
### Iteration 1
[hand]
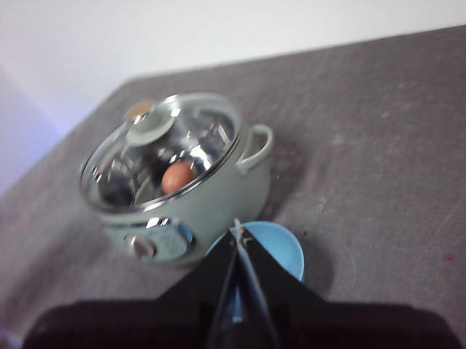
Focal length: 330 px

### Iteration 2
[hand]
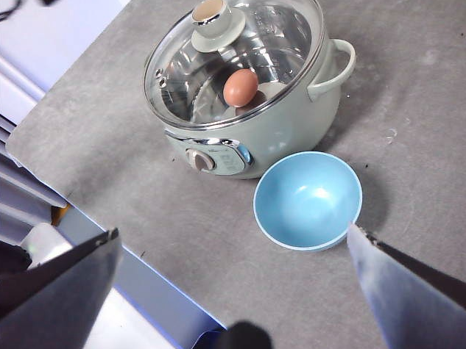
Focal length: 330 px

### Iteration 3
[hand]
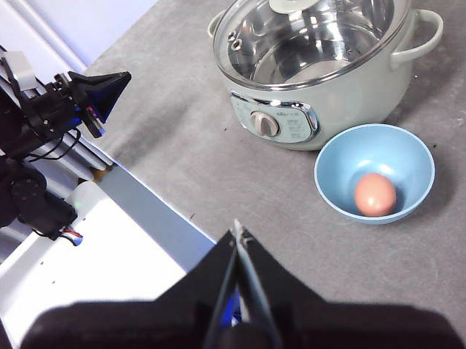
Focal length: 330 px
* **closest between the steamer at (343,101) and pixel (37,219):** The steamer at (343,101).
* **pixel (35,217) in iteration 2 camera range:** 64.2 in.
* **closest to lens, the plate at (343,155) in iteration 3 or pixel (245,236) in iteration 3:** Pixel (245,236) in iteration 3.
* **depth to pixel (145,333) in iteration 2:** 16.9 in.
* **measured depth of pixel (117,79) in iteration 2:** 28.7 in.
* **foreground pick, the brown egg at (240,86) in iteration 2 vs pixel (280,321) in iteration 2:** Pixel (280,321) in iteration 2.
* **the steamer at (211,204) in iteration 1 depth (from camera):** 15.0 in.
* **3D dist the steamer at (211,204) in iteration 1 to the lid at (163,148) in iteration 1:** 7.1 in.
